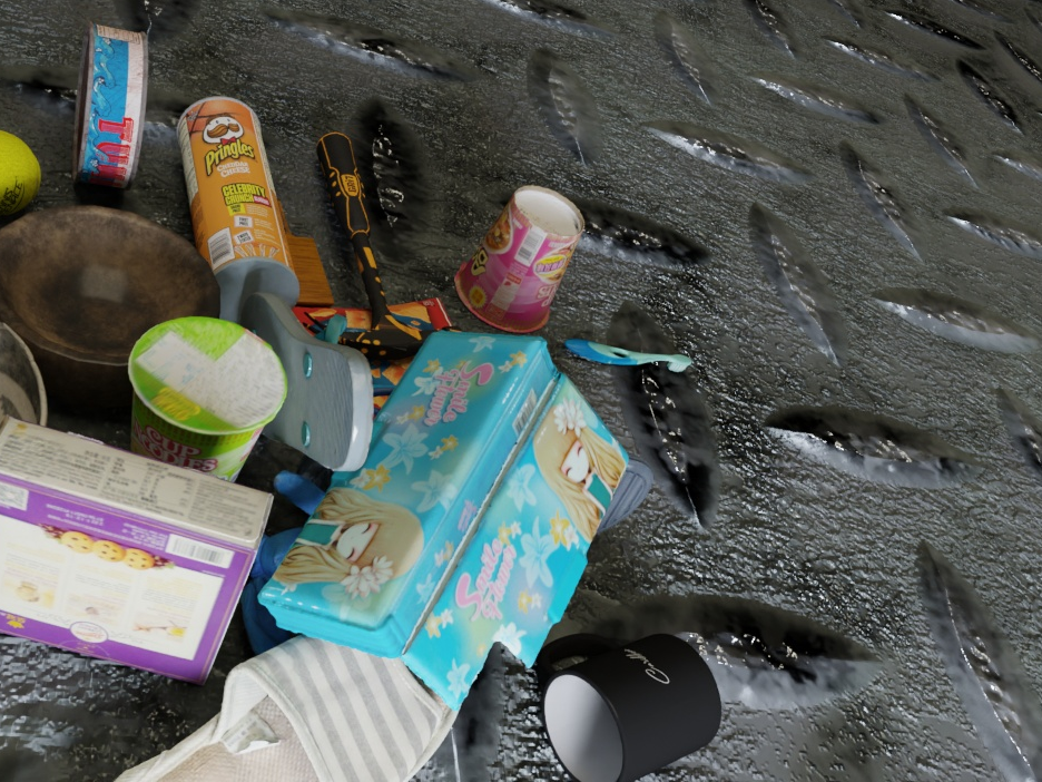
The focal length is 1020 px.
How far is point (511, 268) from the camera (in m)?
0.89
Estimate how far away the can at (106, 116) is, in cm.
84.5
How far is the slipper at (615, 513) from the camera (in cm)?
75.3
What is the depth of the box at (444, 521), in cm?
61.5
